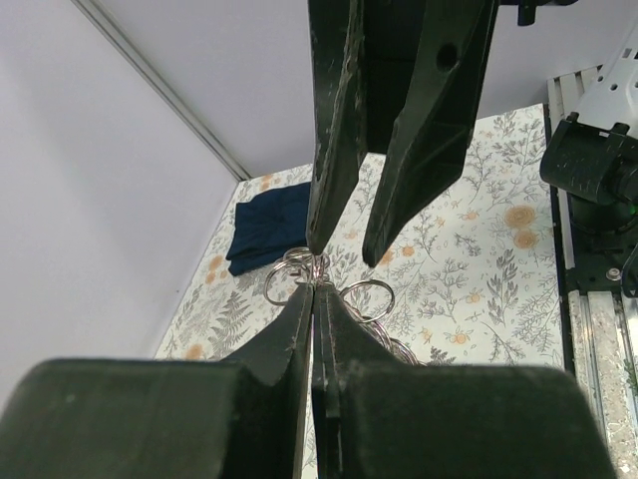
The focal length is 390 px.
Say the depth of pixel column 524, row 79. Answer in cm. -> 67.5 cm
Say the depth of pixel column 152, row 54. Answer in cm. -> 82.3 cm
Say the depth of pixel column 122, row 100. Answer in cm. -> 79.8 cm
